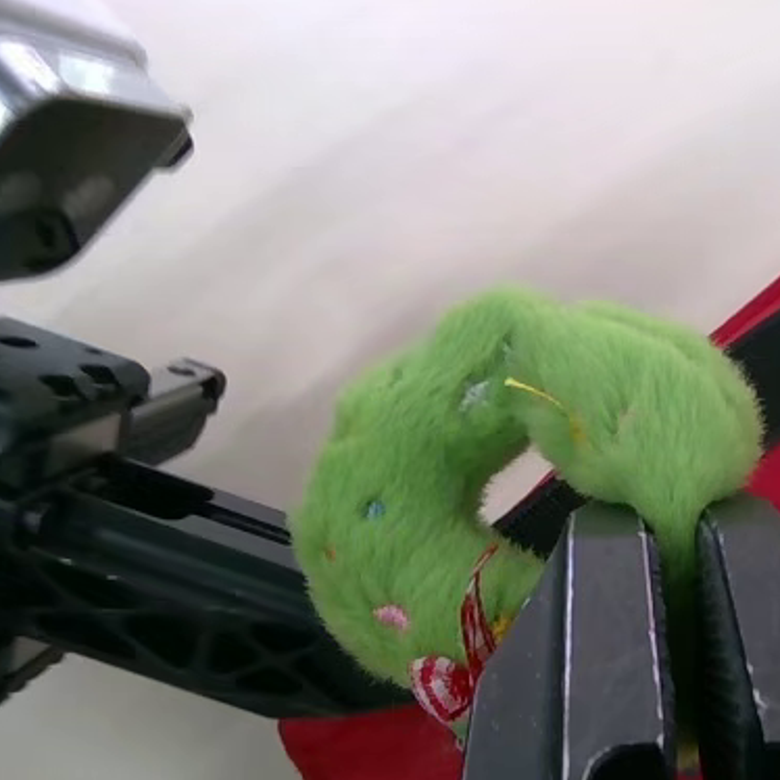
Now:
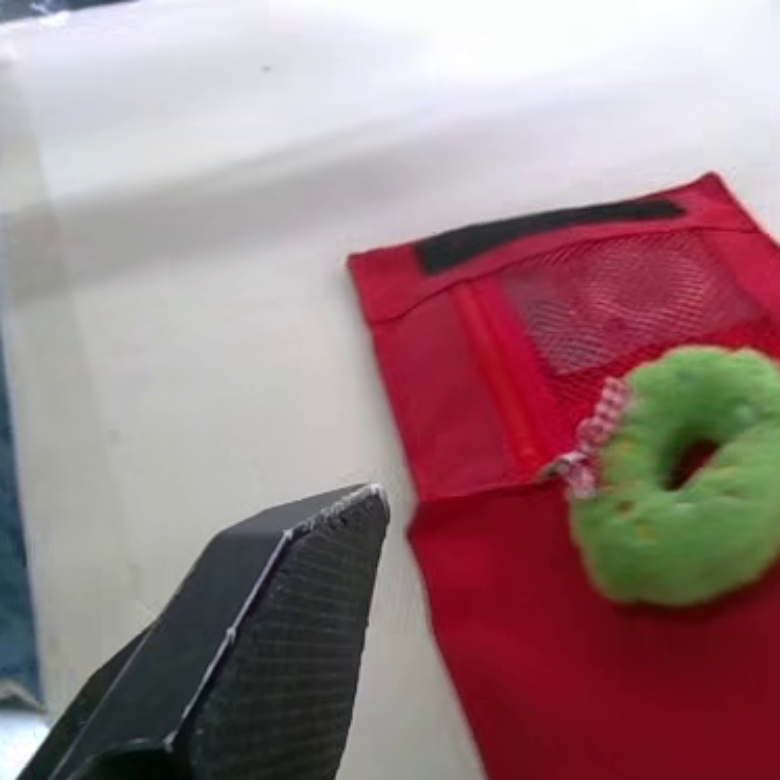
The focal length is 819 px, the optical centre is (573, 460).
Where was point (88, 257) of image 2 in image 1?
out of view
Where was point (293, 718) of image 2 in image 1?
on the gripper
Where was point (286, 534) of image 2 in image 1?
on the gripper
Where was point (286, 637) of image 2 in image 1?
on the gripper
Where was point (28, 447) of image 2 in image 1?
out of view
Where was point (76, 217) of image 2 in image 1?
out of view
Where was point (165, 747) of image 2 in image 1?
on the gripper
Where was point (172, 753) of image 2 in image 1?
on the gripper
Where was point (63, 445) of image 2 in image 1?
out of view
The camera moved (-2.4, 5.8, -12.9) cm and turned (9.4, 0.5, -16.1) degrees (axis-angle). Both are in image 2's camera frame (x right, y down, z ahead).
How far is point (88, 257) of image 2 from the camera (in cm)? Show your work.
Match in image 1: out of view, so can't triangulate
Estimated depth ≈ 38.1 cm
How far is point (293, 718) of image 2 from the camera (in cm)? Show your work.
Match in image 1: it moves with the camera, so can't triangulate
Estimated depth ≈ 7.1 cm
